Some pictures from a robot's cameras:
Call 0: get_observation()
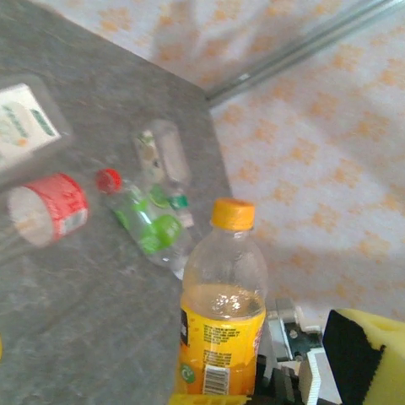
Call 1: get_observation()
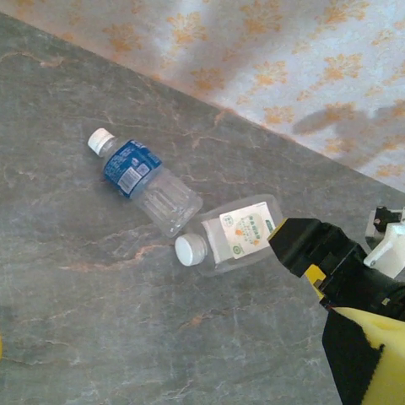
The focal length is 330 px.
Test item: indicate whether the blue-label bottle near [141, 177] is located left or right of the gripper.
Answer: left
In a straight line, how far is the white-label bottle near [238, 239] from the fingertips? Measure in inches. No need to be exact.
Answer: 14
